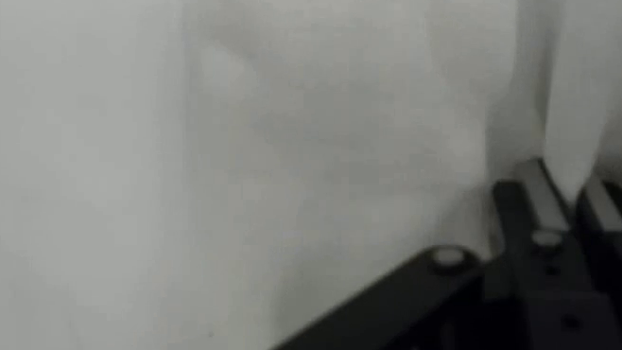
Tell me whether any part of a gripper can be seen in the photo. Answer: Yes, it can.
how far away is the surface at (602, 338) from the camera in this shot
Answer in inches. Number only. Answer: 3.6
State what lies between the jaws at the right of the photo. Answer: A fold of pale fabric
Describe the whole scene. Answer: Pale, whitish-grey fabric-like material fills most of the view, with soft folds and shadows. At the lower right, a dark mechanical gripper with round fasteners has a fold of the material between its jaws. The picture is somewhat blurry and dimly lit.
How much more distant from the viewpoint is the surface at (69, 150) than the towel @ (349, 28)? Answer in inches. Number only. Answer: 1.5
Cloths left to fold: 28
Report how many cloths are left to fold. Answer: 28 cloths
